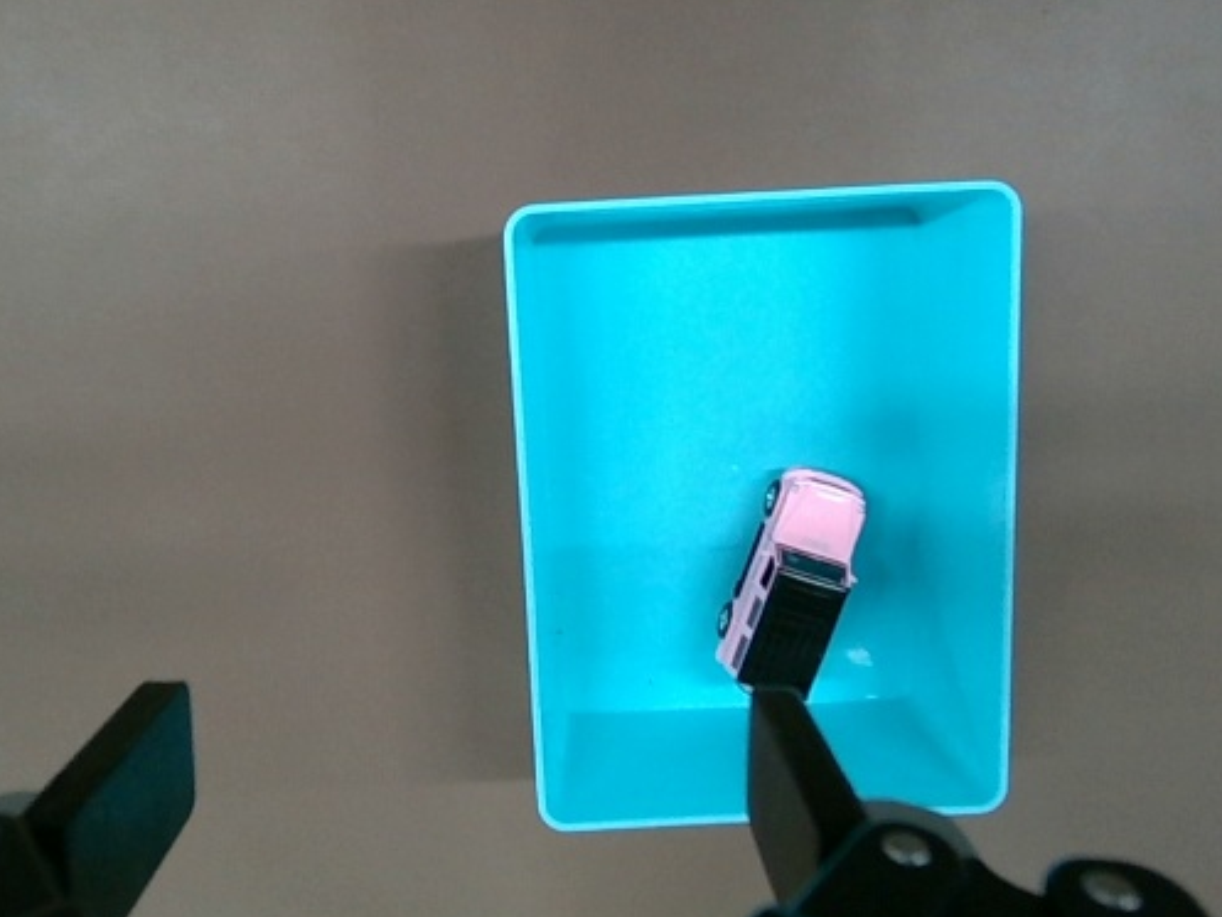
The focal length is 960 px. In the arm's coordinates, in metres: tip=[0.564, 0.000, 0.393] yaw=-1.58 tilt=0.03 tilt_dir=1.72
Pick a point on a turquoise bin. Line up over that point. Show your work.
Turquoise bin: at (709, 345)
Where the gripper would land: (536, 388)
Gap right in the image: about 0.100 m
Gap up in the image: about 0.022 m
Image right, in the arm's axes = (cos(yaw), sin(yaw)) = (cos(-1.58), sin(-1.58)) = (-0.009, -1.000)
Image up, in the arm's axes = (-sin(yaw), cos(yaw)) = (1.000, -0.009)
Move = gap right * image right + gap up * image up = 0.100 * (-0.009, -1.000) + 0.022 * (1.000, -0.009) = (0.021, -0.100) m
Target = tip + move = (0.564, 0.000) + (0.021, -0.100) = (0.585, -0.100) m
Length of the move = sqrt(0.021^2 + (-0.100)^2) = 0.102 m
Already lined up (within 0.02 m)? 0.102 >= 0.02, so no
